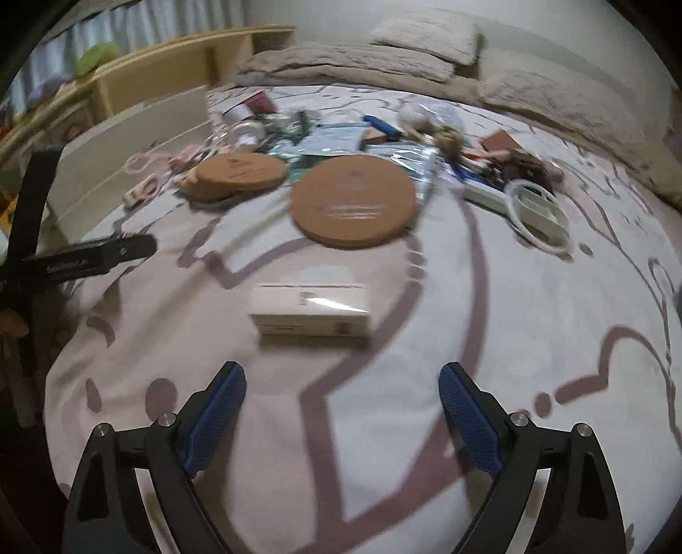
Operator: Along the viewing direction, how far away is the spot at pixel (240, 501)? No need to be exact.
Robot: Relative to the camera, the spot at pixel (240, 501) sits at a depth of 7 cm.
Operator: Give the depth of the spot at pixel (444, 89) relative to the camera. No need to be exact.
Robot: The distance from the camera to the spot at pixel (444, 89) comes out to 57 cm.
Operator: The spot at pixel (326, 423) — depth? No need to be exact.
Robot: From the viewpoint of this photo, the spot at pixel (326, 423) is 10 cm away.
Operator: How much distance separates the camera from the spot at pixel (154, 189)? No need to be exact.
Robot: The camera sees the spot at pixel (154, 189) at a depth of 27 cm.
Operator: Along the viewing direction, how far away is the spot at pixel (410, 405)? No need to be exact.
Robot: The spot at pixel (410, 405) sits 10 cm from the camera.
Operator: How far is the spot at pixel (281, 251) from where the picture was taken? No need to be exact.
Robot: The camera sees the spot at pixel (281, 251) at a depth of 17 cm.
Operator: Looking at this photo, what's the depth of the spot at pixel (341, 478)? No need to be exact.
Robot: The spot at pixel (341, 478) appears at a camera distance of 8 cm.
